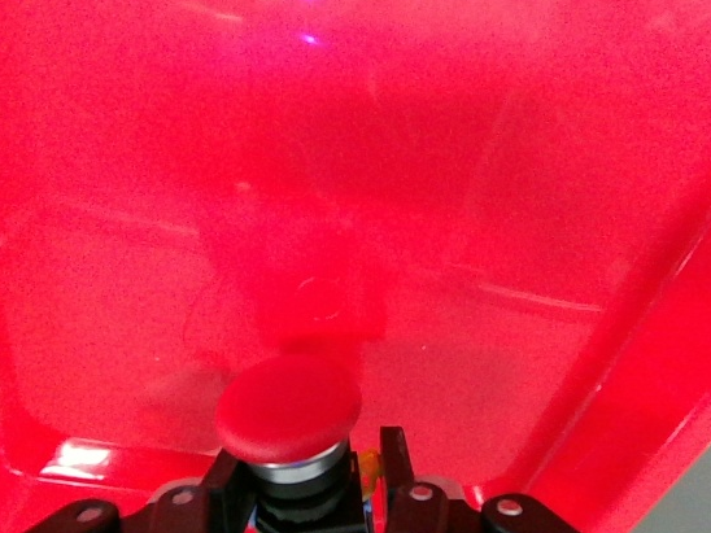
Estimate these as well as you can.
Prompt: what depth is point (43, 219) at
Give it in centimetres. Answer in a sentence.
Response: The camera is 14.3 cm from point (43, 219).

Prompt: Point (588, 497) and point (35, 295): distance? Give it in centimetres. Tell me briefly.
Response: About 20.6 cm, straight-line.

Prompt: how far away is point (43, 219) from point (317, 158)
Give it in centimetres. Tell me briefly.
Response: roughly 8.1 cm

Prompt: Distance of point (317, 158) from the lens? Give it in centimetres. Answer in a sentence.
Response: The camera is 13.7 cm from point (317, 158).

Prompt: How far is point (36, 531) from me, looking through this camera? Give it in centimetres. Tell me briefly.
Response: Around 10.1 cm.

